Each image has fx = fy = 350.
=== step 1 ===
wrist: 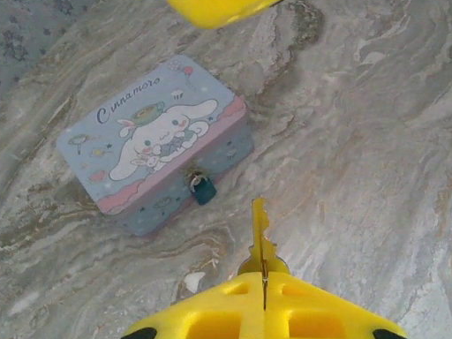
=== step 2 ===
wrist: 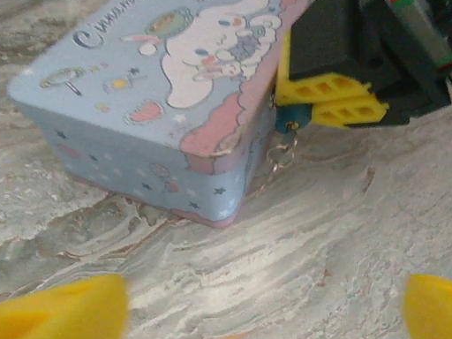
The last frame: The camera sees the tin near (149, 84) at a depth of 18 cm.
